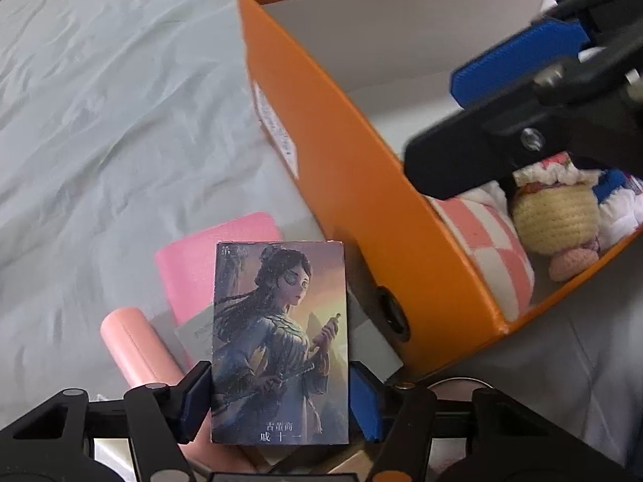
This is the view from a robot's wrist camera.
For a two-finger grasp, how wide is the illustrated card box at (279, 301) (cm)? About 5.0 cm.
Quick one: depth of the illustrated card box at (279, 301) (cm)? About 14.3 cm.
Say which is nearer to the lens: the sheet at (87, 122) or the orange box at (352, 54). The orange box.
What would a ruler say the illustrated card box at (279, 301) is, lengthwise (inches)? About 3.0 in.
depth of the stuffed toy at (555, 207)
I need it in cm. About 16.0 cm.
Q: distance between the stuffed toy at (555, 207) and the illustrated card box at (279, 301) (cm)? About 15.2 cm.
